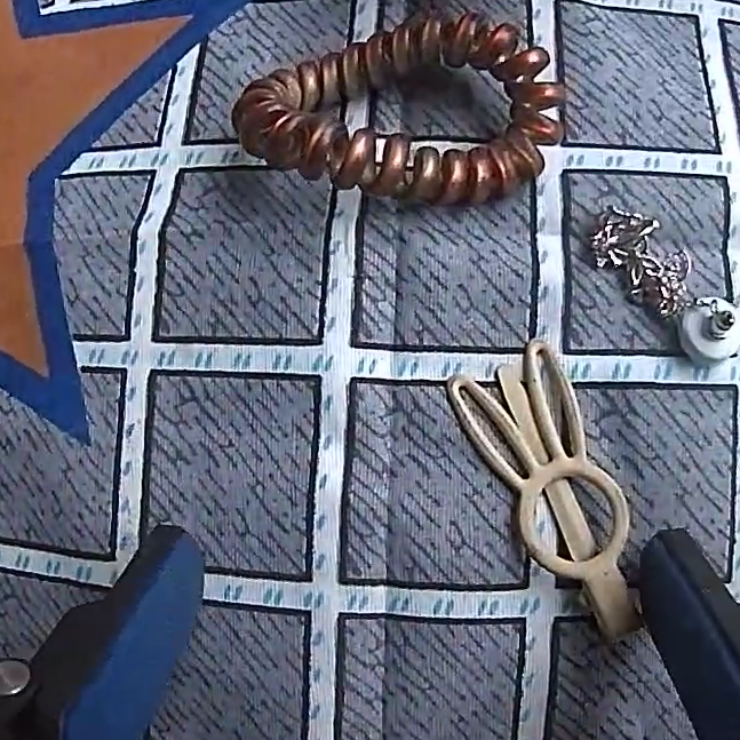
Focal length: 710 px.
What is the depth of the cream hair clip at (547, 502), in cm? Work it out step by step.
Physical size ≈ 1.9 cm
Opposite edges: (513, 520), (607, 473)
Apparent size = sqrt((607 - 513)^2 + (520 - 473)^2) = 105 px
Distance = focal length * physical size / apparent size = 710 * 1.9 / 105 = 12.8 cm
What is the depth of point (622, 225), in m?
0.131
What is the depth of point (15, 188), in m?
0.139
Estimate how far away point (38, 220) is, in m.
0.137
